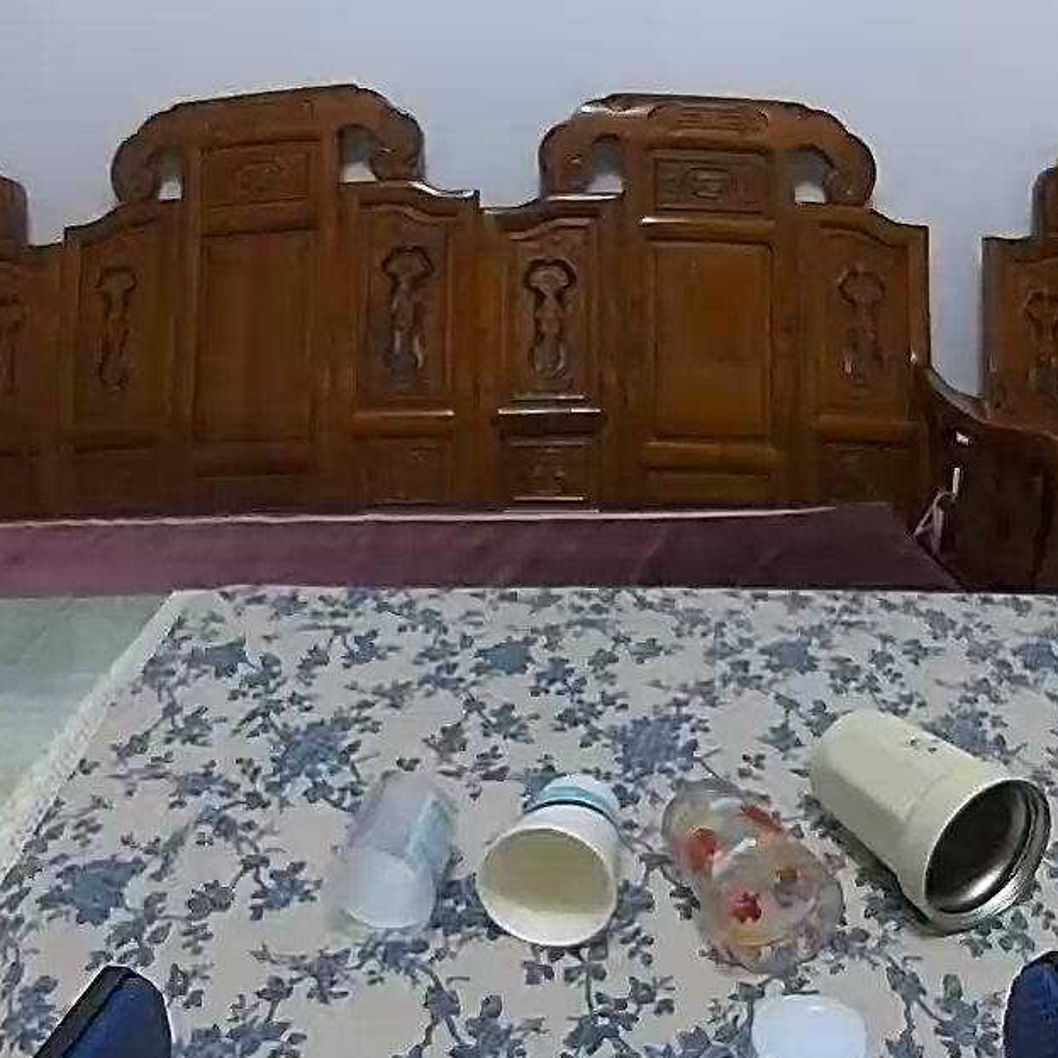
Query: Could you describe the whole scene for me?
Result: Several cups and tumblers lie on their sides on a table covered with a floral cloth, with a round white object near the front edge of the view. Behind the table is carved brown wooden seating with a dark purplish-red seat covering, set against a plain pale wall. Two dark blue gripper tips show at the bottom corners.
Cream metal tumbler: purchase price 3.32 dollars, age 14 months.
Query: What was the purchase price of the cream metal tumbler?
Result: 3.32 dollars
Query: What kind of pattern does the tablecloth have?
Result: It has a blue floral pattern with leafy vines on a pale background.
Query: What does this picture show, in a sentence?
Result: It shows a row of drinking vessels lying on a cloth-covered table in front of carved wooden furniture.
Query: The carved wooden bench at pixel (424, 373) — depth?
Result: 1555 millimetres.
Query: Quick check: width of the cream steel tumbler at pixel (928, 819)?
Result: 81 millimetres.
